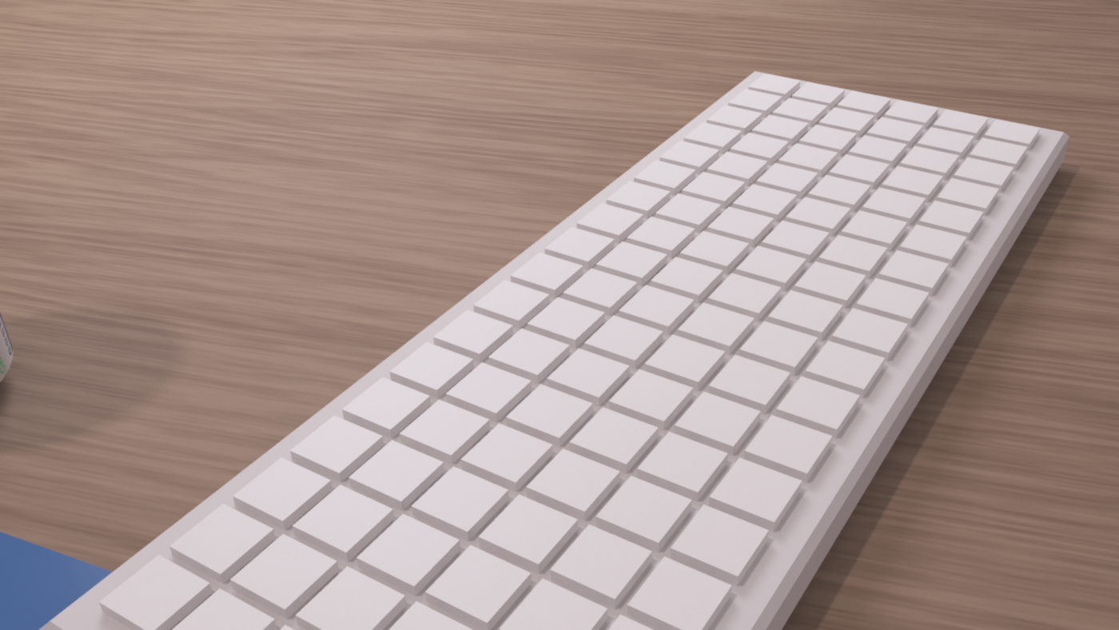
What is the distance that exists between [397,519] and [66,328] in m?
0.163

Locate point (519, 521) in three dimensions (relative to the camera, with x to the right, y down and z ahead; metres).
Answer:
(-0.009, 0.047, 0.255)

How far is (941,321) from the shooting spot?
0.323 m

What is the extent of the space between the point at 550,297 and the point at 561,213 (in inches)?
3.30

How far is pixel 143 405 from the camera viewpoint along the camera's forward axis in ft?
1.068

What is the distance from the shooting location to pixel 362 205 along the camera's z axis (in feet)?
1.396

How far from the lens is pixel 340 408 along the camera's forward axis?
0.972 feet

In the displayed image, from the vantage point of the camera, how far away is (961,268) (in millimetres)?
347

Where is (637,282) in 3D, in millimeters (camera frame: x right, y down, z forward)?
(24, -10, 343)

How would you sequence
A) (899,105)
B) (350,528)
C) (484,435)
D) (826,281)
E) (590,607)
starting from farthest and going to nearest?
(899,105), (826,281), (484,435), (350,528), (590,607)

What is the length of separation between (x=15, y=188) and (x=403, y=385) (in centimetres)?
23.5

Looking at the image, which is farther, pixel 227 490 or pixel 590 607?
pixel 227 490

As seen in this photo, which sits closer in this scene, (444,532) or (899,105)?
(444,532)

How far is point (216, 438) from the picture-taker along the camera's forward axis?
31.2 cm

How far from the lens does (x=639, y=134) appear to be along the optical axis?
472 millimetres

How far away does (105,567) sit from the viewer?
10.74 inches

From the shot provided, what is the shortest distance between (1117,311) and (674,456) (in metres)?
0.171

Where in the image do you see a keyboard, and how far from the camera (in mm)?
(629, 394), 293 mm
